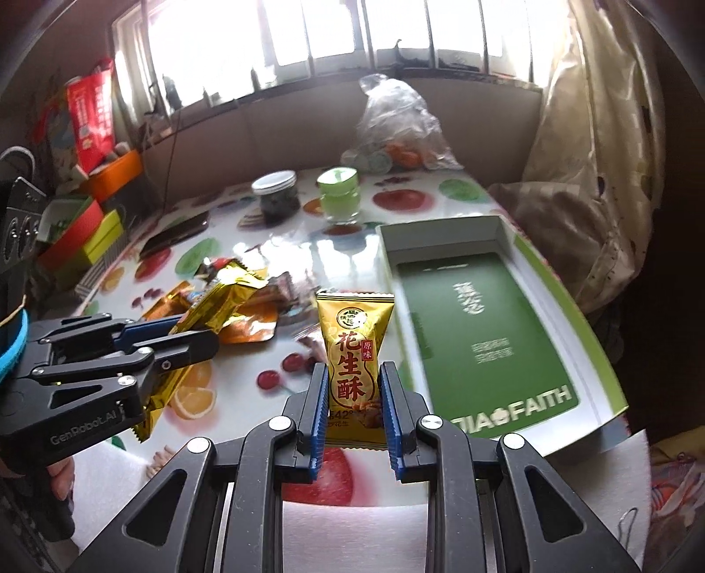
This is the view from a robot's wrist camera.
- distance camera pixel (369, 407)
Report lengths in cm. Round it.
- Approximately 11 cm
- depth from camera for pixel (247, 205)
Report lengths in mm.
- Approximately 477 mm
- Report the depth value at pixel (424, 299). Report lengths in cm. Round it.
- Approximately 24 cm
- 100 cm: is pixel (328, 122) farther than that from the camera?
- No
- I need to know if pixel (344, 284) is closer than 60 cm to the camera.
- Yes
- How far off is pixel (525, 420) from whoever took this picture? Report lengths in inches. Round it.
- Approximately 6 in
